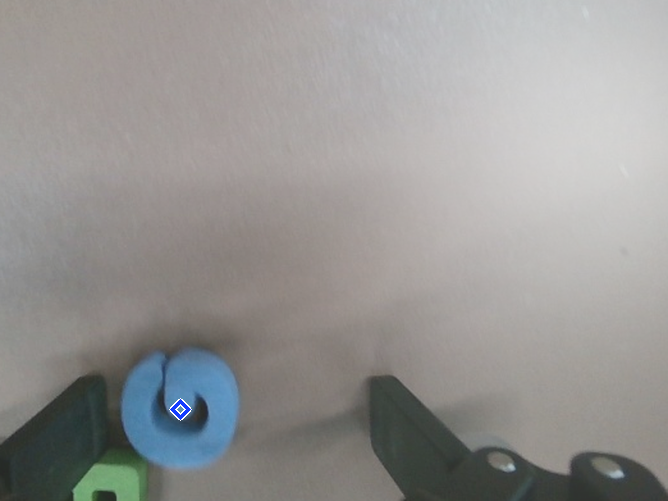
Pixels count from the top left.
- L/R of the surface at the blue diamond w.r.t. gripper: Left
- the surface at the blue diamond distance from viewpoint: 132 mm
